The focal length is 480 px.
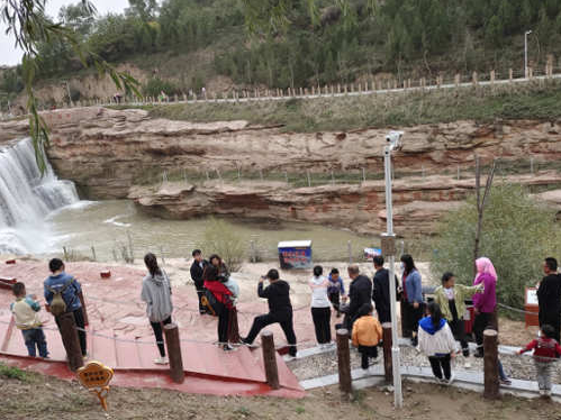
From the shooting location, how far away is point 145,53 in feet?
211

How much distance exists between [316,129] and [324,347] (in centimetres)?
2508

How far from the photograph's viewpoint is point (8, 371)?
19.2 ft

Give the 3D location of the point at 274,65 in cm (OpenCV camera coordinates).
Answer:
(-59, -1434, 4803)

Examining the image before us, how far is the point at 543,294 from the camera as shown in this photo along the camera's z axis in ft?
22.8

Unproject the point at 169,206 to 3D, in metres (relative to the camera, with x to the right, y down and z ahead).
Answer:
(-7.47, -0.26, 31.85)

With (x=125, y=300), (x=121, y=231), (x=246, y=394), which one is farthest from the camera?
(x=121, y=231)

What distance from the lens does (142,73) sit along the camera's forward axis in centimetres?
6113

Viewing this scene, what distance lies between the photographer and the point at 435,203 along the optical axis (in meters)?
25.5

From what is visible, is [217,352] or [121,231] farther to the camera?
[121,231]

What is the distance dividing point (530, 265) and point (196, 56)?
185 feet

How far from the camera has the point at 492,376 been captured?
20.6 ft

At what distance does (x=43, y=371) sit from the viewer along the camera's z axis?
6.29 m

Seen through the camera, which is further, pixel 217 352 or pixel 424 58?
pixel 424 58

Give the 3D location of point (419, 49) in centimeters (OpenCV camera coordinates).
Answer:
(1274, -1468, 4494)

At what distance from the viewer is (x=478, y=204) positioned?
10.6 metres

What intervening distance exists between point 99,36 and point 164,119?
34622 millimetres

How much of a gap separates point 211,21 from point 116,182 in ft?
114

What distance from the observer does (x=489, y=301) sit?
7.36 metres

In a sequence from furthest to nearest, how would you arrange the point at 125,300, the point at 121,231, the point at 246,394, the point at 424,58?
the point at 424,58 > the point at 121,231 > the point at 125,300 > the point at 246,394

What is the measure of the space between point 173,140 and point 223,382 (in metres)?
29.9

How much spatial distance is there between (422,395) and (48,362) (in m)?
5.18
